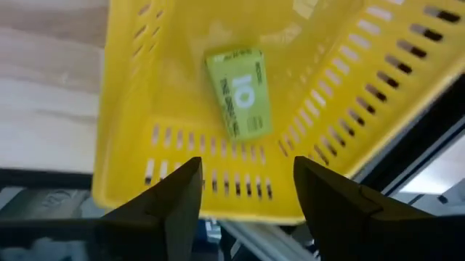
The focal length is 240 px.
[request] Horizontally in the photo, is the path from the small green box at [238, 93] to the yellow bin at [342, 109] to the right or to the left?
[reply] Right.
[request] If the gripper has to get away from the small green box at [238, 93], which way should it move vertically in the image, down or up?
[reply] Down.
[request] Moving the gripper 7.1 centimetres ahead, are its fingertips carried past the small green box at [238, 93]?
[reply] Yes.
